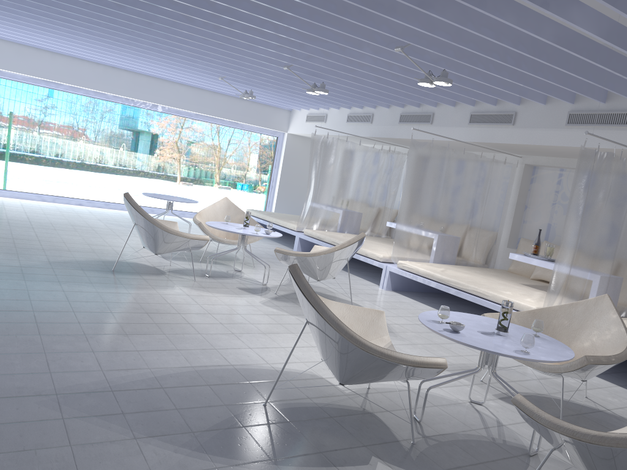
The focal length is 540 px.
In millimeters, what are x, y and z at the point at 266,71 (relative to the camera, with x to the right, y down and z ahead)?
(-631, -2208, 7320)

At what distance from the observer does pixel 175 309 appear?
4.23 metres

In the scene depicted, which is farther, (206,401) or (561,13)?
(561,13)

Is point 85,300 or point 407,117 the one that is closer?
point 85,300

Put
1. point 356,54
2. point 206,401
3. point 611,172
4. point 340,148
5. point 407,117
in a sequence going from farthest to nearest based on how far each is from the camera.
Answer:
point 340,148
point 407,117
point 356,54
point 611,172
point 206,401

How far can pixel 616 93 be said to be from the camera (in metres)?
5.08

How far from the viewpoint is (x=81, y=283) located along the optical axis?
14.9ft

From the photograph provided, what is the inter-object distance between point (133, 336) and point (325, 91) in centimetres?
417

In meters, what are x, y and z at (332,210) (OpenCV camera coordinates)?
(0.31, -0.40, 8.77)

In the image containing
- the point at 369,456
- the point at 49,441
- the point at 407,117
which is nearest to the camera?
the point at 49,441

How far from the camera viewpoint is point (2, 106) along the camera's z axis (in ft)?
33.0

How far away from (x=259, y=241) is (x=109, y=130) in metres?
4.47

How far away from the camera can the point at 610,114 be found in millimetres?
5474

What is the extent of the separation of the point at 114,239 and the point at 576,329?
5.32 metres

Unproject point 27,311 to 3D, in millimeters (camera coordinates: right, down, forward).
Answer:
(-1900, 506, 3604)

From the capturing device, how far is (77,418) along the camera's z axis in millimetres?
2349

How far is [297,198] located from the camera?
11.6 meters

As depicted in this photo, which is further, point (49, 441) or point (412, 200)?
point (412, 200)

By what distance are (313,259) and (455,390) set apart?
2.00m

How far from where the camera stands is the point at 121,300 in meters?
4.24

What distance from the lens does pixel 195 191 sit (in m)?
12.3

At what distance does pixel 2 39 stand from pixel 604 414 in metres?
9.26

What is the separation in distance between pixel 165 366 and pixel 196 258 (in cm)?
351
